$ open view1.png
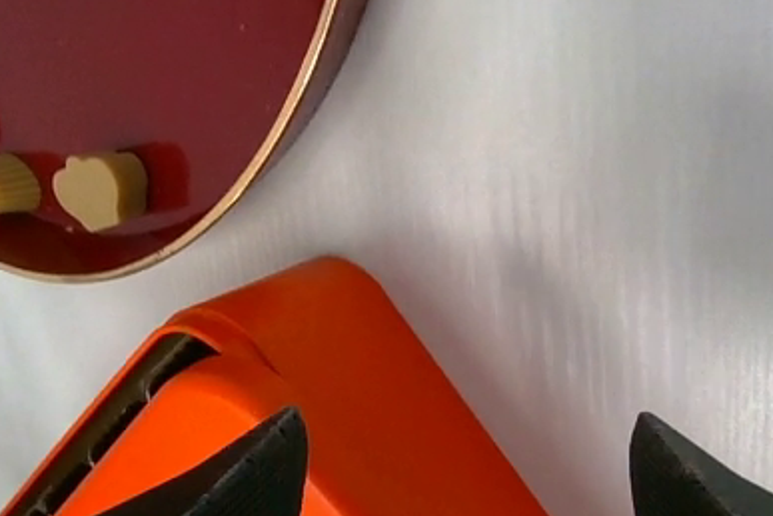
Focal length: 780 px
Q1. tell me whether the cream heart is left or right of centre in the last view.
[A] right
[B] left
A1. [B] left

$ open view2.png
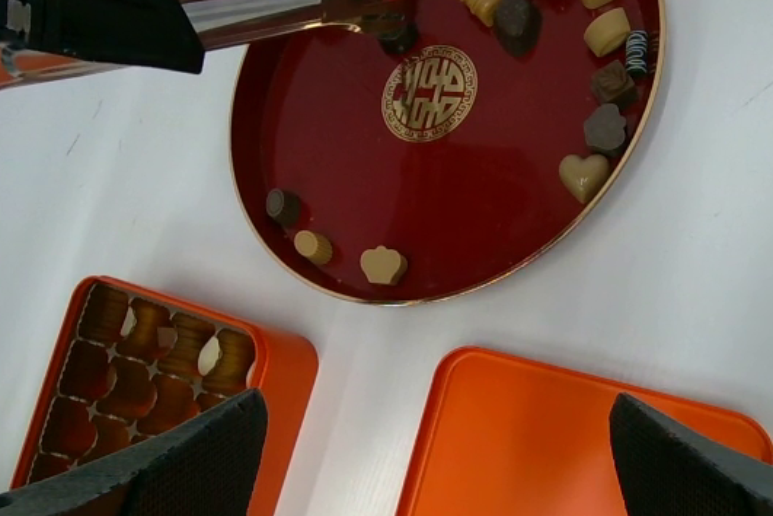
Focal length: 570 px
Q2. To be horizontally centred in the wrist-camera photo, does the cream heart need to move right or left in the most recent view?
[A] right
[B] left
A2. [B] left

